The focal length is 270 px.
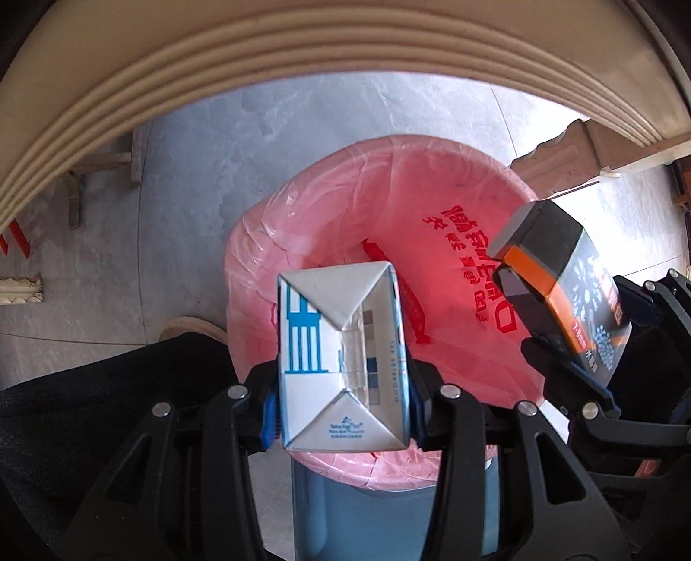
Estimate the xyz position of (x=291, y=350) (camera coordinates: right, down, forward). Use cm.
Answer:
(-1.7, 2.3, 8.0)

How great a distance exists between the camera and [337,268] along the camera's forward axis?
0.295ft

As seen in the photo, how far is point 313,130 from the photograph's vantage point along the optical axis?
412 millimetres

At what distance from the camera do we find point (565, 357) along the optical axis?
0.076 m

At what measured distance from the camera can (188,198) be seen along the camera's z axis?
15.77 inches

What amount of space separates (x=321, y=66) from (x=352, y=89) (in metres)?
0.453

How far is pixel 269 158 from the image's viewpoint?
0.409 meters

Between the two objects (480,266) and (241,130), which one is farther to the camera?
(241,130)

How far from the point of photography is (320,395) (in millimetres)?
75

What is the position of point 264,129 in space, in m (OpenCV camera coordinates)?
(-0.145, -0.267, 0.407)

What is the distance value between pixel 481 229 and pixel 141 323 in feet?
1.856

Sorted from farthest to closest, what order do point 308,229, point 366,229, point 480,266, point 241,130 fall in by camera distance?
point 241,130, point 366,229, point 480,266, point 308,229

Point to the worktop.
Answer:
(216, 52)

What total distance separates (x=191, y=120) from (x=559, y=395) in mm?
626

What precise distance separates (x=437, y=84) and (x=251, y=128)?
390 mm

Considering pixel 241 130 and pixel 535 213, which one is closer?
pixel 535 213

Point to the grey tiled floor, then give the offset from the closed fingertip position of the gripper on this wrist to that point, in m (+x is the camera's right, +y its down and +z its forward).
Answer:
(302, 129), offset (-0.076, -0.296, 0.281)

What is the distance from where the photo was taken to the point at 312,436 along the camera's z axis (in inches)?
2.74

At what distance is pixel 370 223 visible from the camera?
28.9cm
